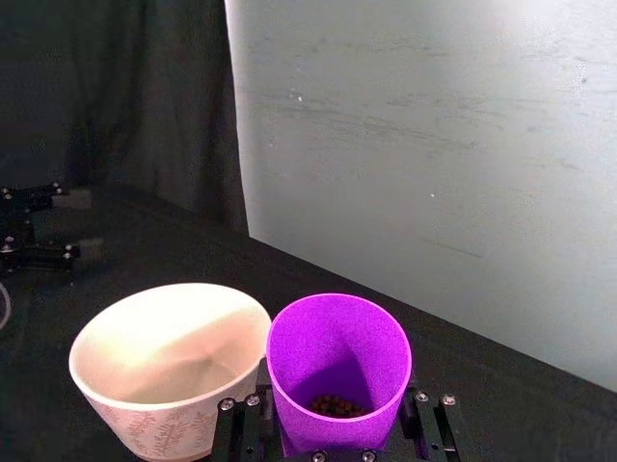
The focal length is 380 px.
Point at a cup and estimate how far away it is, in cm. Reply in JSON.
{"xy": [155, 361], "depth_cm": 31.8}
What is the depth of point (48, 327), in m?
0.40
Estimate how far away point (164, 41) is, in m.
0.80
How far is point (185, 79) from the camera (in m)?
0.83
